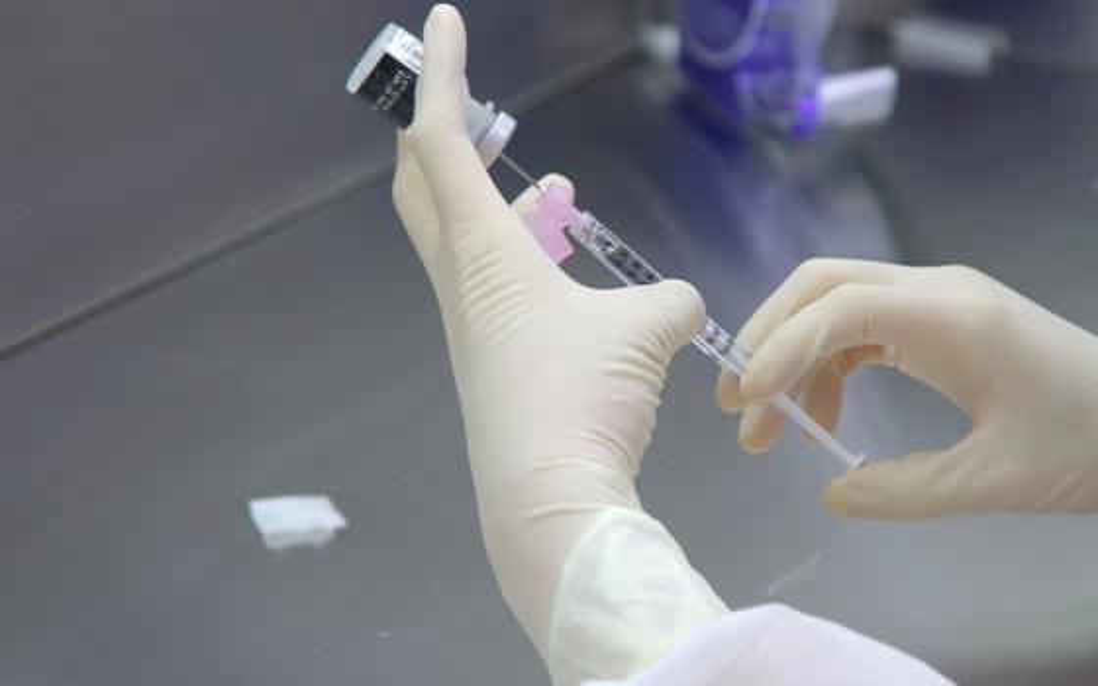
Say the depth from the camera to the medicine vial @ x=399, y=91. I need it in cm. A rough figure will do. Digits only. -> 71
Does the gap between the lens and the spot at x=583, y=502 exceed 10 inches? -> Yes.
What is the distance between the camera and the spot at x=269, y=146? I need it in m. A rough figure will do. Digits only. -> 0.94
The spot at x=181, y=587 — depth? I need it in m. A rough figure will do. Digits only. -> 0.77
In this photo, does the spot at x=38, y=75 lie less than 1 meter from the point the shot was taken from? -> Yes.
